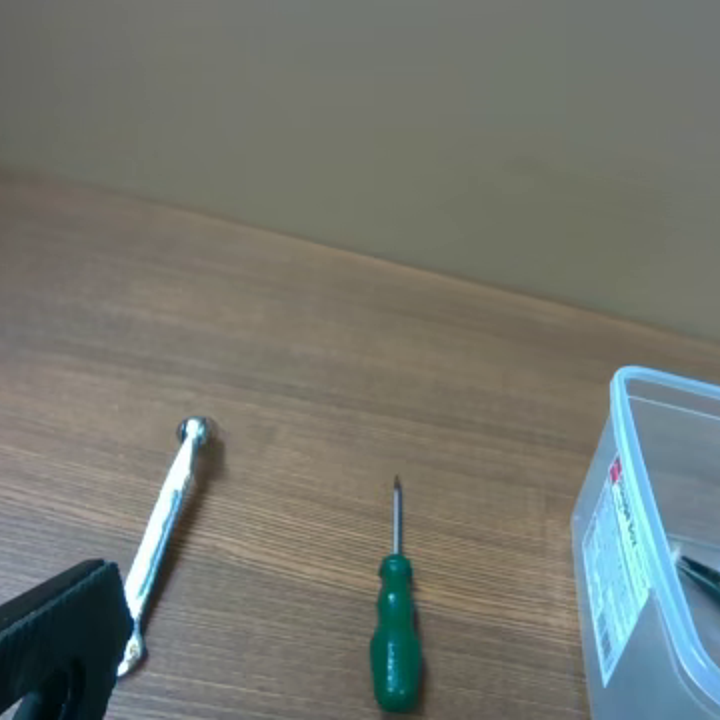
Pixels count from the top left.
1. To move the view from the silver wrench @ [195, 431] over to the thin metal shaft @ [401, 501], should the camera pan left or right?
right
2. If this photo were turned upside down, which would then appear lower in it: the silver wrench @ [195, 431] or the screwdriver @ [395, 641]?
the silver wrench
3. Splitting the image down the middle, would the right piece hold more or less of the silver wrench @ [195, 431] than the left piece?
less
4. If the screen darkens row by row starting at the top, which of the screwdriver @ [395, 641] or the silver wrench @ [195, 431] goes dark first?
the silver wrench
